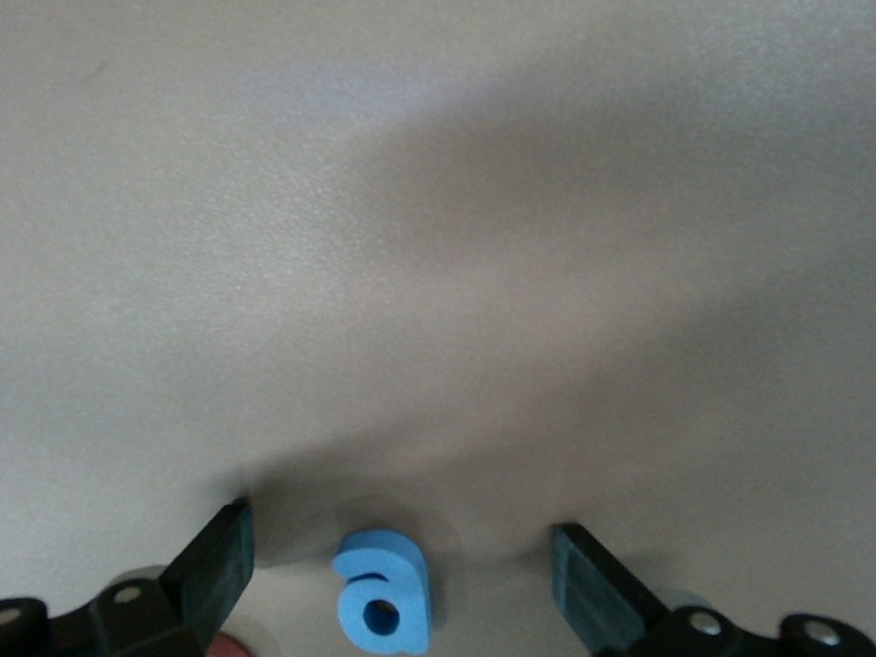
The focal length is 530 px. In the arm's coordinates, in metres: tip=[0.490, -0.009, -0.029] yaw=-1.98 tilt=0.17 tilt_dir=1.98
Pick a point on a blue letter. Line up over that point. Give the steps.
Blue letter: at (386, 593)
Spot straight below the gripper: (409, 534)
Error right in the picture ≈ -0.001 m
Error up in the picture ≈ 0.001 m
Picture right, in the arm's axes = (cos(yaw), sin(yaw)) = (cos(-1.98), sin(-1.98)) = (-0.398, -0.917)
Picture up, in the arm's axes = (-sin(yaw), cos(yaw)) = (0.917, -0.398)
Move = error right × picture right + error up × picture up = -0.001 × (-0.398, -0.917) + 0.001 × (0.917, -0.398) = (0.001, 0.001) m
Target = tip + move = (0.490, -0.009) + (0.001, 0.001) = (0.491, -0.008) m
Distance to move = √(0.001² + 0.001²) = 0.001 m
Already lined up (within 0.02 m)? 0.001 < 0.02, so yes
